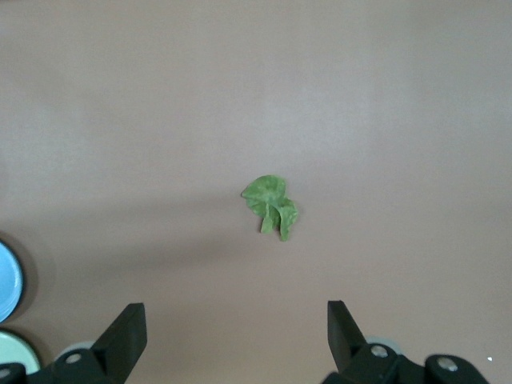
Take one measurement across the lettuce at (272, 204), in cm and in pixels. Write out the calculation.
Real size ≈ 12.1 cm
Opposite edges: (258, 178), (288, 234)
Size in pixels = √((288 − 258)² + (234 − 178)²) = 64 px
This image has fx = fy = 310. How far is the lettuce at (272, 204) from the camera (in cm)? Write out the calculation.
Distance from the camera = focal length × real size / size in pixels = 310 × 12.1 / 64 = 58.6 cm
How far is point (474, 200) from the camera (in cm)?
59.8
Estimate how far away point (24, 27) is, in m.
0.56
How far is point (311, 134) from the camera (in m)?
0.58
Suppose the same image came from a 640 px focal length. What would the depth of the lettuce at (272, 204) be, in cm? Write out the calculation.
Distance from the camera = focal length × real size / size in pixels = 640 × 12.1 / 64 = 121.0 cm
